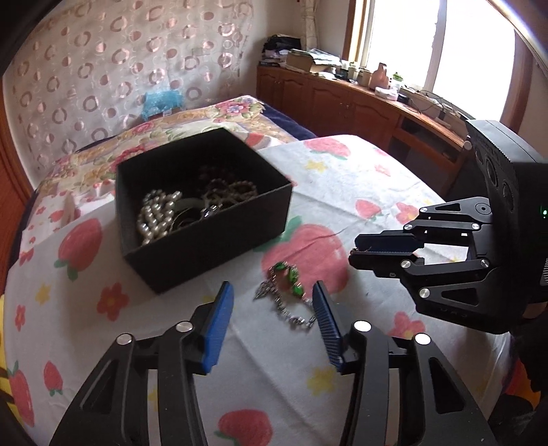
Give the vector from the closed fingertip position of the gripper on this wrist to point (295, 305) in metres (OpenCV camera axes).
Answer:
(0.016, 0.019, 0.021)

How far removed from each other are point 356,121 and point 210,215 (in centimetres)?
141.2

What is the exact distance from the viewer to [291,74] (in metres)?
1.406

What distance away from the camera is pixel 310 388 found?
0.112 m

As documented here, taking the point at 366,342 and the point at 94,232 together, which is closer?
the point at 366,342

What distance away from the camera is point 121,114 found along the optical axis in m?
1.250

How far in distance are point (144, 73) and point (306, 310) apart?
2045 mm

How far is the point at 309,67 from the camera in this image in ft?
4.060

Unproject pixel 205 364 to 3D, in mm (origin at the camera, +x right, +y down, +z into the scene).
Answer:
(-24, 46, 61)

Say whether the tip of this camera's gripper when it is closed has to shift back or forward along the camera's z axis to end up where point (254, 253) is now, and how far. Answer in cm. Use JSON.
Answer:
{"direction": "forward", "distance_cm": 4.8}

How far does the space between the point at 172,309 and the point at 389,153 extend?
1415 millimetres

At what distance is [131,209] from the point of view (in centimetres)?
17.1

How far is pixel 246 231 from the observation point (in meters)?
0.157

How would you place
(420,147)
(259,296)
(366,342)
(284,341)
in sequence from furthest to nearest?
1. (420,147)
2. (259,296)
3. (284,341)
4. (366,342)

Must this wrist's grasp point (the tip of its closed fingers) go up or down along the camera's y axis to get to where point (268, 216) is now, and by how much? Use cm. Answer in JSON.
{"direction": "up", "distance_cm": 4.7}

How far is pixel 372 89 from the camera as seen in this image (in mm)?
1160

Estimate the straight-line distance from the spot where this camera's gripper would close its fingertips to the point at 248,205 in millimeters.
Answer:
56

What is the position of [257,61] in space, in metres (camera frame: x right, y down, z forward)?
(-0.167, -1.732, 1.600)

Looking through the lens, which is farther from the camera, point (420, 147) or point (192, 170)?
point (420, 147)

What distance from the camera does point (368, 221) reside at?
0.707 feet

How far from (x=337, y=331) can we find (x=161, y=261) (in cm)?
11.1

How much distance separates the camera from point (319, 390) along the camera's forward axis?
0.111 metres

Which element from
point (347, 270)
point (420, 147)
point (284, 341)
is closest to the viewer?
point (284, 341)

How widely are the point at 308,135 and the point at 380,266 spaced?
0.964 meters

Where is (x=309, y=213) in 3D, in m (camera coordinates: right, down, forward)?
(0.036, -0.020, 0.214)

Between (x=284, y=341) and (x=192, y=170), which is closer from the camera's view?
(x=284, y=341)

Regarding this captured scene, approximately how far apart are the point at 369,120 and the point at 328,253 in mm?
1294
